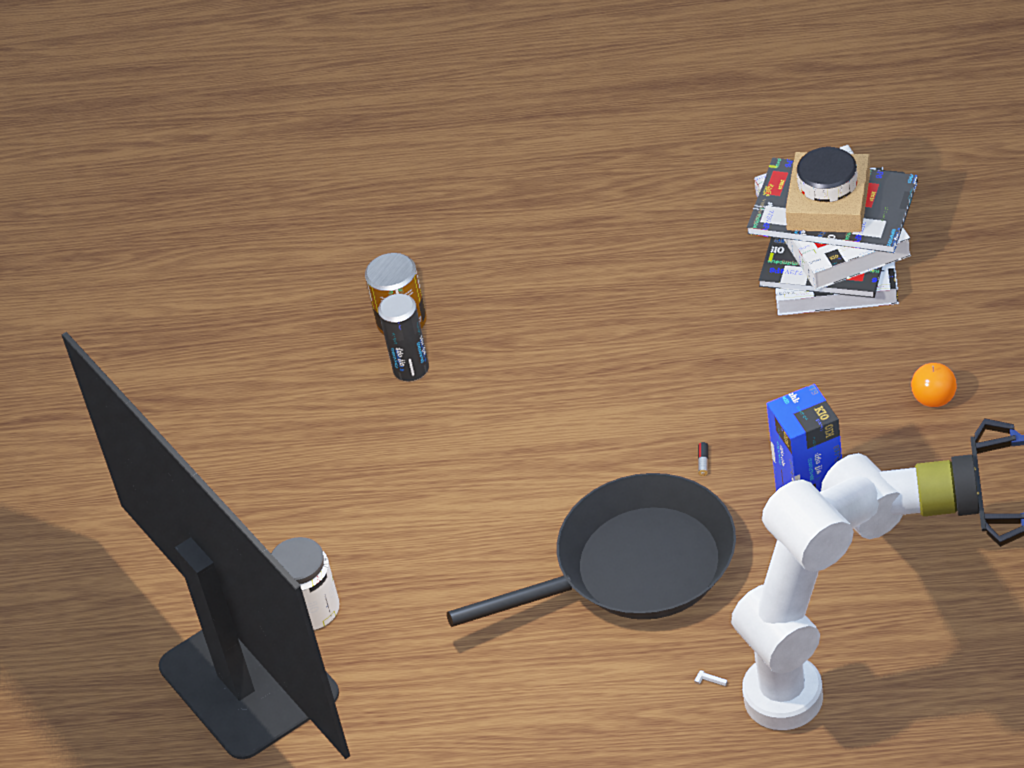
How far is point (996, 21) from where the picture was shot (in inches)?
188.65

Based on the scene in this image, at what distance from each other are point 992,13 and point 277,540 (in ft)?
4.680

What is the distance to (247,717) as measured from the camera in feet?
13.339

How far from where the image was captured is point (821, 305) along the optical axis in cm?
442.5

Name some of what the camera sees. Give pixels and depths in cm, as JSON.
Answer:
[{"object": "jar", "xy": [311, 577], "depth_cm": 408.8}, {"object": "can", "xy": [403, 337], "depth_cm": 437.2}]

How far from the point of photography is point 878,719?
3.943 m

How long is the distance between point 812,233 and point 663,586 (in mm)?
601

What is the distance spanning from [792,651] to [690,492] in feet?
1.337

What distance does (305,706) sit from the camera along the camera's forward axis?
3896 mm

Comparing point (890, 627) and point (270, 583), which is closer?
point (270, 583)

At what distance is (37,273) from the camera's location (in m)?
4.698

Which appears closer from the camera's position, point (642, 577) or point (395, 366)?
point (642, 577)

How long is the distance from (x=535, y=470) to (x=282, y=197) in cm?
70.8

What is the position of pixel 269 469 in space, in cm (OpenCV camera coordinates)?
(-34.1, 12.0, 436.7)

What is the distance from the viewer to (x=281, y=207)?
472.4cm

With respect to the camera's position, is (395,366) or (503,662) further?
(395,366)

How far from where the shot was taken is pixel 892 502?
13.163ft

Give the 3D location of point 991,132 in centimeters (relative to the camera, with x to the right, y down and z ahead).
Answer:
(71.4, -37.4, 462.9)
